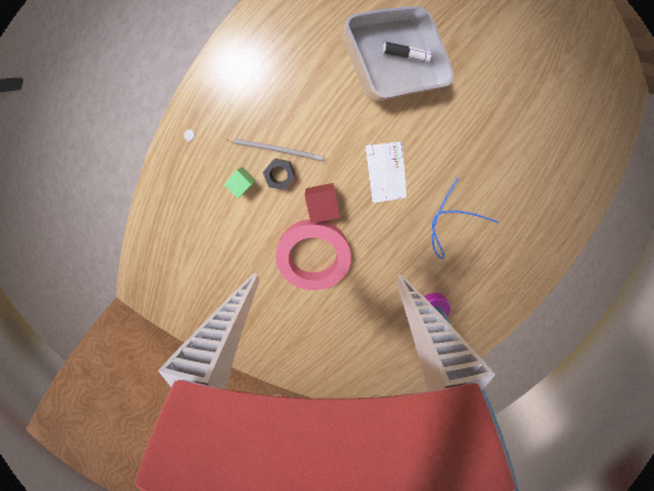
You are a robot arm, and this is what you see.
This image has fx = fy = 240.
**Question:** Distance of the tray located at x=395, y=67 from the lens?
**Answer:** 10.2 inches

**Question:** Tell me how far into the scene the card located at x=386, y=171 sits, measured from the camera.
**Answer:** 13.1 inches

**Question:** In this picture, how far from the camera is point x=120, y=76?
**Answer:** 25.6 inches

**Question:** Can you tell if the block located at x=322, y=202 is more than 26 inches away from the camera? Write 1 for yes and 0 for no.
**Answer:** 0

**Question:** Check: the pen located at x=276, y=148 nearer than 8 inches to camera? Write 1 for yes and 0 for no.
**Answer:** 0

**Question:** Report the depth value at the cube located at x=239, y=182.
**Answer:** 11.9 inches

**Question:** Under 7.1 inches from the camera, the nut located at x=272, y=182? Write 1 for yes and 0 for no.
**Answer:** 0

